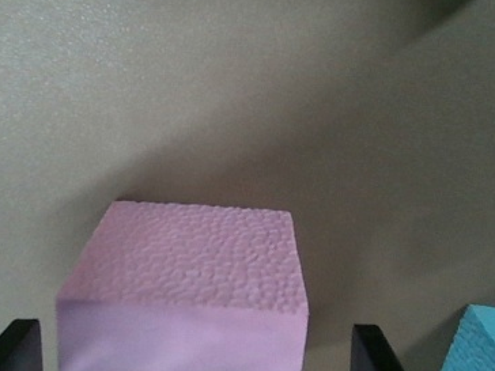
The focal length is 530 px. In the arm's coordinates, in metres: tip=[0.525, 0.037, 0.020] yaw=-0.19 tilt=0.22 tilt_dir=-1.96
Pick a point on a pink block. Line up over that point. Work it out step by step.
Pink block: at (185, 351)
Spot straight below the gripper: (196, 350)
Error right in the picture ~ 0.002 m
Error up in the picture ~ 0.024 m
Picture right, in the arm's axes = (cos(yaw), sin(yaw)) = (cos(-0.19), sin(-0.19)) = (0.982, -0.189)
Picture up, in the arm's axes = (-sin(yaw), cos(yaw)) = (0.189, 0.982)
Move = error right * picture right + error up * picture up = 0.002 * (0.982, -0.189) + 0.024 * (0.189, 0.982) = (0.007, 0.023) m
New position = tip + move = (0.525, 0.037) + (0.007, 0.023) = (0.532, 0.060) m
Length of the move = sqrt(0.007**2 + 0.023**2) = 0.024 m
Already lined up (within 0.02 m)? 0.024 >= 0.02, so no
